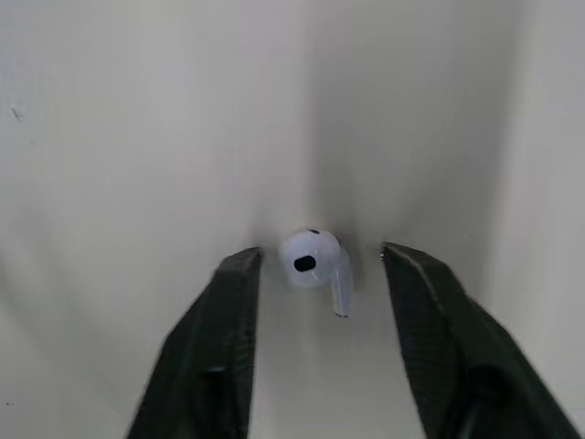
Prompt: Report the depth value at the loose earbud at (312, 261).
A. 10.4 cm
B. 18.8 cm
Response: A

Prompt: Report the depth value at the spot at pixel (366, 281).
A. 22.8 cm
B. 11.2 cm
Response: B

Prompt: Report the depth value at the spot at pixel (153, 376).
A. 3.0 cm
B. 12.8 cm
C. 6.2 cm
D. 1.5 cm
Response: C

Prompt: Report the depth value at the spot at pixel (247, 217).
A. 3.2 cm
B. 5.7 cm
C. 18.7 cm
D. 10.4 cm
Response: D

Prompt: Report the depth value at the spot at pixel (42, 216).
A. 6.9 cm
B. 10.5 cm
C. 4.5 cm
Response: B

